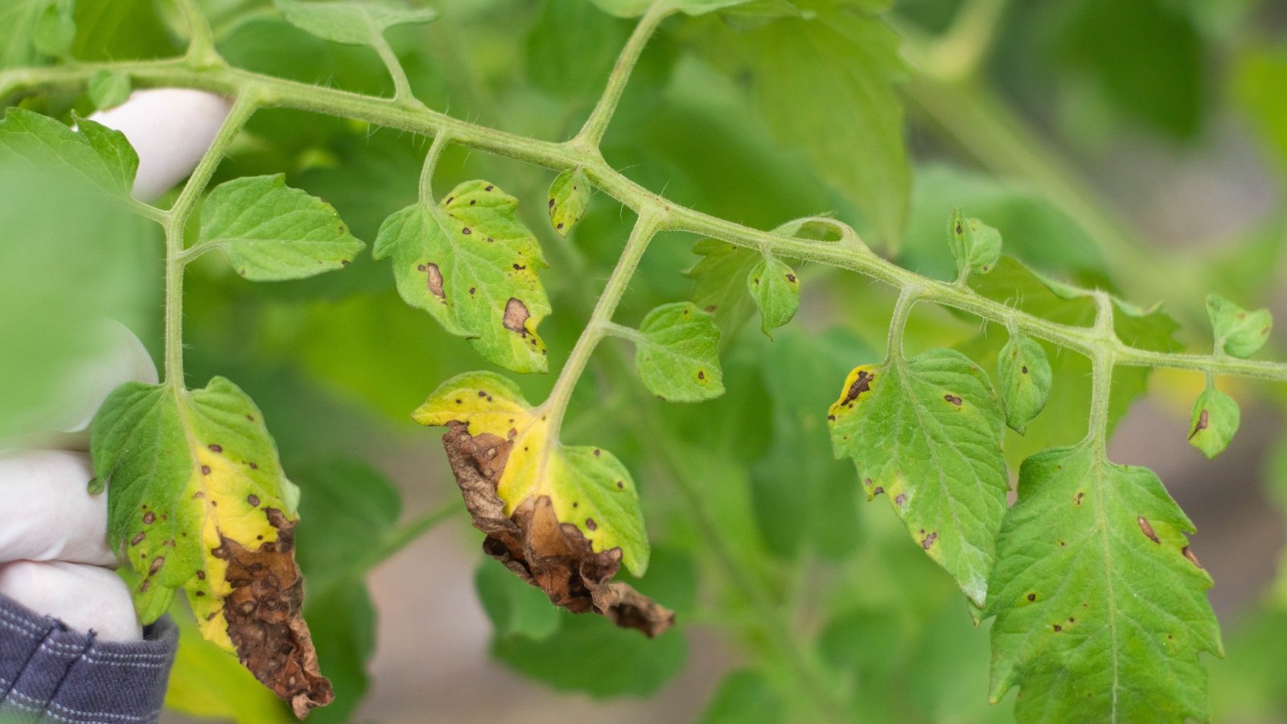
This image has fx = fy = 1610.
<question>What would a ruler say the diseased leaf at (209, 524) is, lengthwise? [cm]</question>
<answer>Roughly 8 centimeters at its longest.</answer>
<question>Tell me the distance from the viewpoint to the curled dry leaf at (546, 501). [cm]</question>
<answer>It's 32 centimeters away.</answer>
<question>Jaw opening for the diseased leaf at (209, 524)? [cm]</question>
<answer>Looks like 4 centimeters.</answer>
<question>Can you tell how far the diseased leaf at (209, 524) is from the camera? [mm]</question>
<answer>The diseased leaf at (209, 524) sits about 327 millimeters away.</answer>
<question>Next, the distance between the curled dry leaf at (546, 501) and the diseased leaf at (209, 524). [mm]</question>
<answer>It's about 70 millimeters.</answer>
